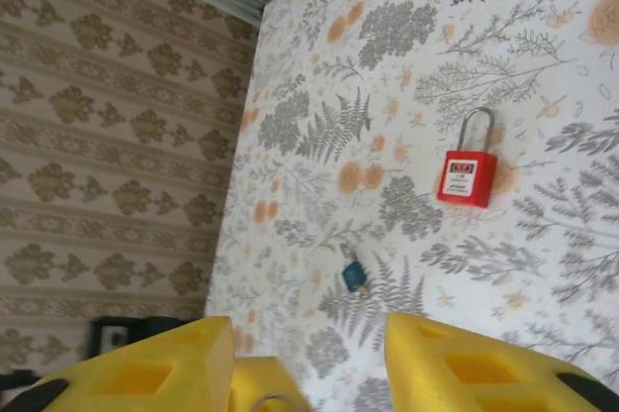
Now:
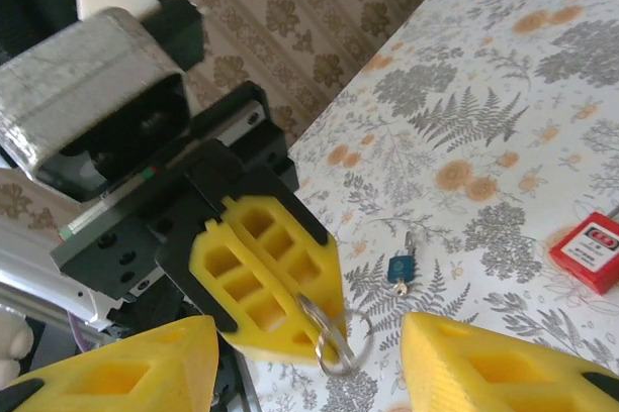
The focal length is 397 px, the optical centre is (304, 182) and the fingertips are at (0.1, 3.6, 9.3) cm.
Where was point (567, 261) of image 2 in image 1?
[451, 198]
